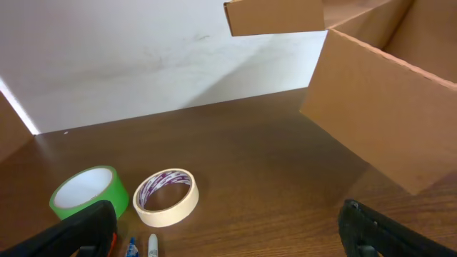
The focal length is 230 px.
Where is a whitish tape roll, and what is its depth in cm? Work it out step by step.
Pixel: (158, 218)
Edge pixels: (137, 212), (195, 183)
Span in the image = √((195 - 137)² + (212 - 183)²) = 65 px
Actual span ≈ 8.4 cm
Distance = focal length × actual span / span in the image = 230 × 8.4 / 65 = 29.7 cm
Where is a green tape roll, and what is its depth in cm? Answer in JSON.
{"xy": [94, 185], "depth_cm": 36.1}
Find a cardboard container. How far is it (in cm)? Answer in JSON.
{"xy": [381, 99], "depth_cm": 18.4}
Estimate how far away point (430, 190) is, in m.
0.282
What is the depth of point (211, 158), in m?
0.418
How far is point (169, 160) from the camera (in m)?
0.432
